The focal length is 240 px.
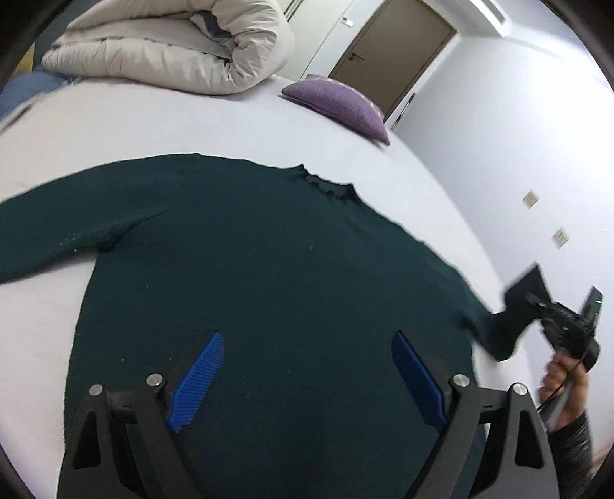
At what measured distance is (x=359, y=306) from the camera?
0.22m

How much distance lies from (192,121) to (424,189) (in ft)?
2.12

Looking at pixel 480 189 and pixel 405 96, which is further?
pixel 405 96

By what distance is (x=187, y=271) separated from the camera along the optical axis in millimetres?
162

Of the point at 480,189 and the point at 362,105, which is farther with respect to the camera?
the point at 480,189

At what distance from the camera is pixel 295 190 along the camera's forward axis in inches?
11.55

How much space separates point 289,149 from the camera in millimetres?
381

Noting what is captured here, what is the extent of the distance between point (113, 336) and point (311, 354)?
144mm

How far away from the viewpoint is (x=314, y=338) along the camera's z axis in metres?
0.18

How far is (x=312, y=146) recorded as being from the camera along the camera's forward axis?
17.38 inches

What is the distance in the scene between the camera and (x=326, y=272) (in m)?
0.23

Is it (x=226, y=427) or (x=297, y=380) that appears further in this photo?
(x=297, y=380)

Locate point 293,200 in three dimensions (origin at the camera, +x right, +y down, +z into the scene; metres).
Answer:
(-0.017, -0.077, 0.277)

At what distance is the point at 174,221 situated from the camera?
18.0 centimetres

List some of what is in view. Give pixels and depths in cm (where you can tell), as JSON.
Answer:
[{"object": "sleeve", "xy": [510, 323]}, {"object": "purple pillow", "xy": [338, 104], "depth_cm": 64.4}, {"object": "dark green sweater", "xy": [269, 276], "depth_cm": 19.4}, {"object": "rolled cream duvet", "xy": [173, 46]}, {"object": "white bed", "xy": [192, 127], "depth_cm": 29.6}]

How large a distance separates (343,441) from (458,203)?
6.177 feet

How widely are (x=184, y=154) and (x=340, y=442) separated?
33.5 centimetres

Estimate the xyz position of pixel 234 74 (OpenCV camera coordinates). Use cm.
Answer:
(-16.2, -41.8, 37.4)
